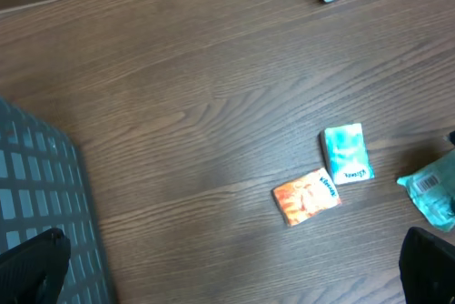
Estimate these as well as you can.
fingertip-to-teal packet at (350, 168) lateral offset	right 16.0 centimeters
the teal packet at (350, 168) depth from viewpoint	37.6 centimeters
the grey basket at (11, 187) sideways correction	left 18.5 centimeters
sensor-to-grey basket at (11, 187) distance	25.4 centimeters
